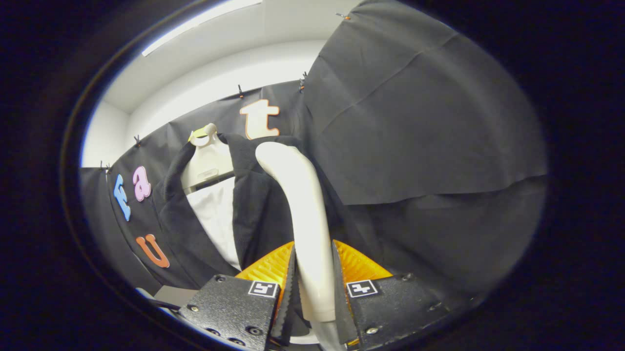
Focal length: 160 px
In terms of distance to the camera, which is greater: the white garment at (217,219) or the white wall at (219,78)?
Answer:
the white wall
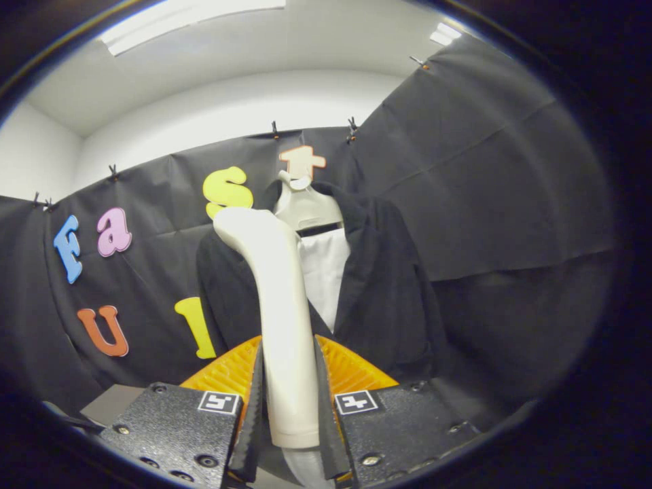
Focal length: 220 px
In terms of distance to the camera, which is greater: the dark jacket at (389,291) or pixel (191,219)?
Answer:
pixel (191,219)
